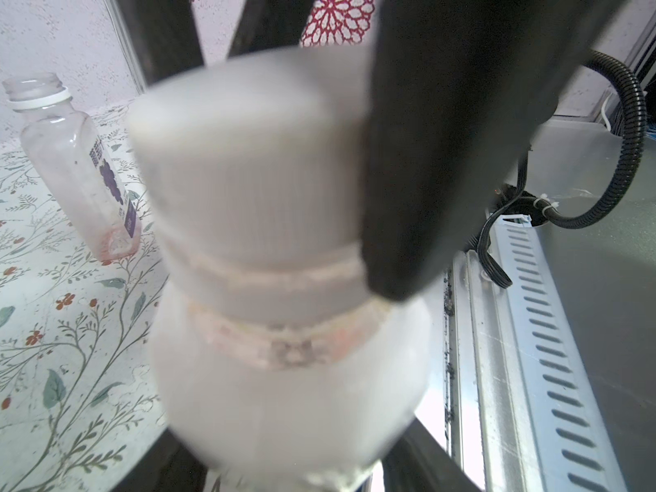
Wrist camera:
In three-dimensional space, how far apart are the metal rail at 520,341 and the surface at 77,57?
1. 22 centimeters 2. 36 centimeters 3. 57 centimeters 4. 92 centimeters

4

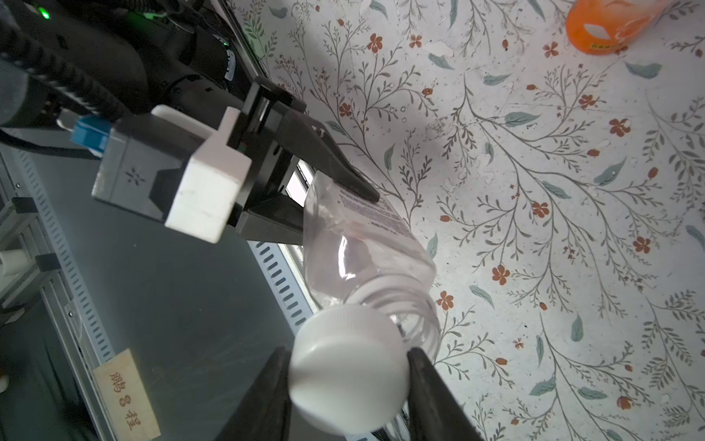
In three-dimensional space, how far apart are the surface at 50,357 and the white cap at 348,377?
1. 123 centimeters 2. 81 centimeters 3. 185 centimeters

2

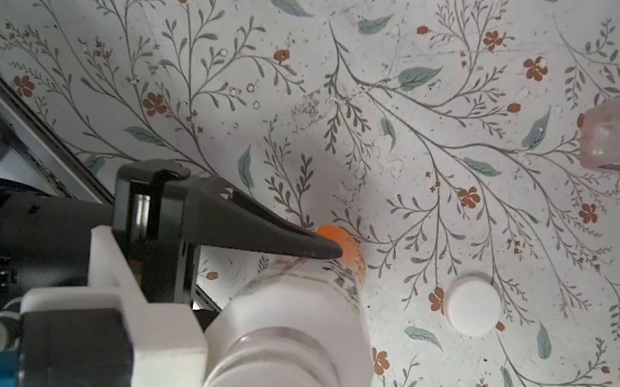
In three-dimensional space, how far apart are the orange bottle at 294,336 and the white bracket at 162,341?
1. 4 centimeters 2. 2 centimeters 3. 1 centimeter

1

